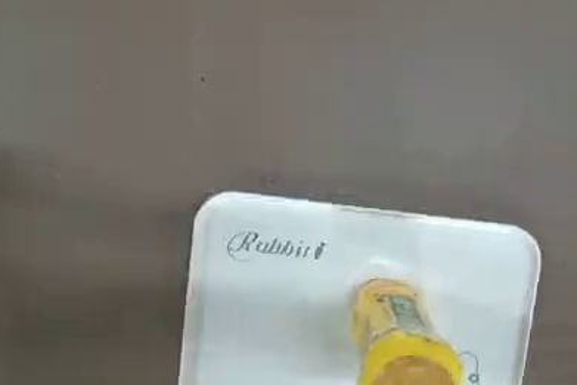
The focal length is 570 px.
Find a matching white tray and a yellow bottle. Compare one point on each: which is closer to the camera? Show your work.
Matching white tray: pixel (278, 263), depth ≈ 51.2 cm
Yellow bottle: pixel (409, 381), depth ≈ 32.6 cm
Comparison: 32.6 < 51.2
Answer: yellow bottle
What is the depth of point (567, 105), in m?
0.499
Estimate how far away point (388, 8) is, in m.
0.492
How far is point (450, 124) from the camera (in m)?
0.501
